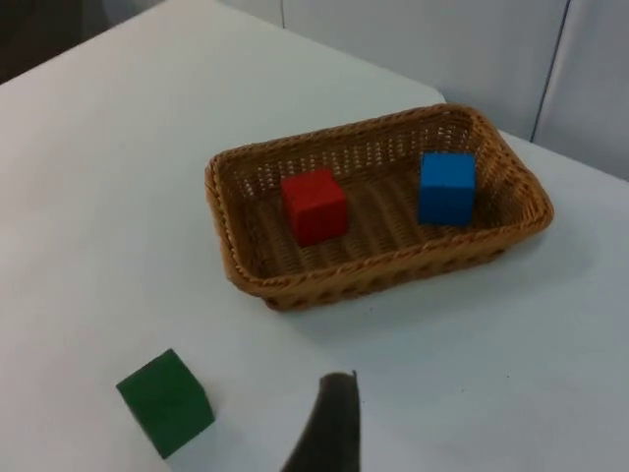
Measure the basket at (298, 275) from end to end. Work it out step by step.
Physical size ≈ 29.2 cm
Endpoints: (220, 239), (529, 171)
Size in the image = sqrt((529 - 220)^2 + (239 - 171)^2) = 316 px
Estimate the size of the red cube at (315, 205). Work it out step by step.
Physical size ≈ 6.6 cm
Endpoints: (306, 173), (325, 239)
Size in the image = sqrt((325 - 306)^2 + (239 - 173)^2) = 69 px
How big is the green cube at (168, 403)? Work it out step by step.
Physical size ≈ 6.7 cm
Endpoints: (144, 367), (192, 437)
Size in the image = sqrt((192 - 144)^2 + (437 - 367)^2) = 85 px
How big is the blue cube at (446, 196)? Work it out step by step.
Physical size ≈ 6.8 cm
Endpoints: (445, 224), (448, 153)
Size in the image = sqrt((448 - 445)^2 + (224 - 153)^2) = 71 px
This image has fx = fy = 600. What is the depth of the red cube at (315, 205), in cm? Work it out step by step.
Depth = focal length * physical size / size in the image = 600 * 6.6 / 69 = 57.4 cm
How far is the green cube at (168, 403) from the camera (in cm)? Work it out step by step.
Depth = focal length * physical size / size in the image = 600 * 6.7 / 85 = 47.3 cm
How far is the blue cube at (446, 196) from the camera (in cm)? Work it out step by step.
Depth = focal length * physical size / size in the image = 600 * 6.8 / 71 = 57.5 cm
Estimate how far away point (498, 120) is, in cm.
73.3
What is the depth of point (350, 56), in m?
0.83
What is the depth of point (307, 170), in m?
0.62
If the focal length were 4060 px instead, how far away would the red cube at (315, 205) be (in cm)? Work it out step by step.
Depth = focal length * physical size / size in the image = 4060 * 6.6 / 69 = 388.3 cm
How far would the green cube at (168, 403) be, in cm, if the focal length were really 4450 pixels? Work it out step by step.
Depth = focal length * physical size / size in the image = 4450 * 6.7 / 85 = 350.8 cm
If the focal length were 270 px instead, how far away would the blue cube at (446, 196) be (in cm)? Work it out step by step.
Depth = focal length * physical size / size in the image = 270 * 6.8 / 71 = 25.9 cm
